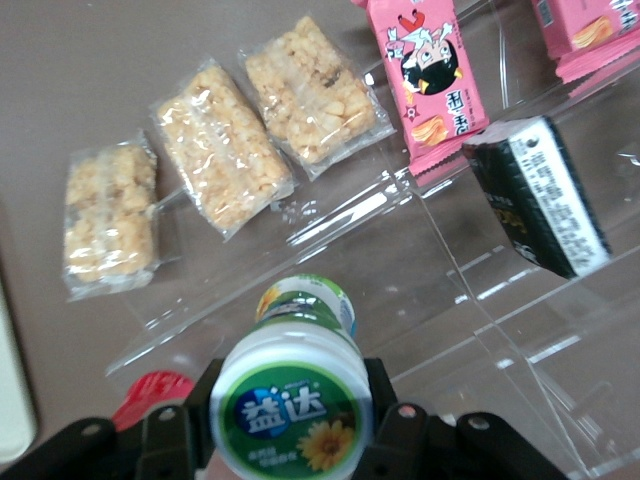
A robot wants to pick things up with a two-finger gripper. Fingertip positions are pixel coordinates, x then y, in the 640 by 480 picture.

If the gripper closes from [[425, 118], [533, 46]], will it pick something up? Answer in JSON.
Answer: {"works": false, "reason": "misses"}

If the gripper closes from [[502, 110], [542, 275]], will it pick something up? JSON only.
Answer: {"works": true}

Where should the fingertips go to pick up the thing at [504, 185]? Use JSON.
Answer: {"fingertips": [[485, 248], [570, 142]]}

